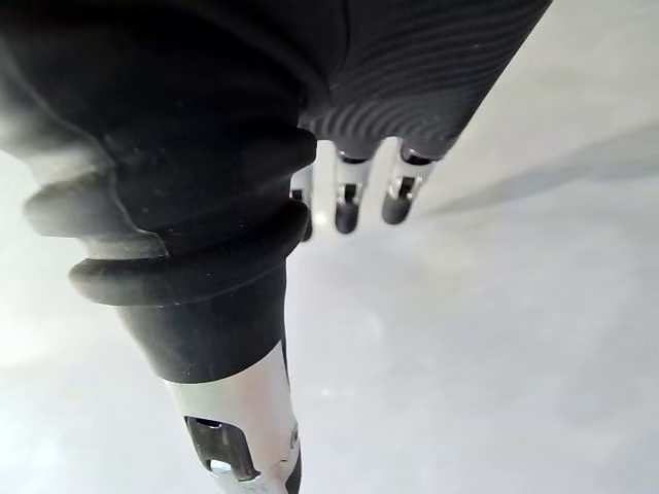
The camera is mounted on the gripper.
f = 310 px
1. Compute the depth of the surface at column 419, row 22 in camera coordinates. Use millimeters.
Looks like 54 mm.
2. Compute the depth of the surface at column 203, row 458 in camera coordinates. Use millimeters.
Looks like 76 mm.
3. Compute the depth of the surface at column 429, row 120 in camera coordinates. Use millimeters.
Looks like 88 mm.
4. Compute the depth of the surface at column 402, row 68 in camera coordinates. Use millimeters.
Looks like 66 mm.
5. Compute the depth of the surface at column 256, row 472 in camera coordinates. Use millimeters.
Looks like 81 mm.
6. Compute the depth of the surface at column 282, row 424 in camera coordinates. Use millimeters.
Looks like 83 mm.
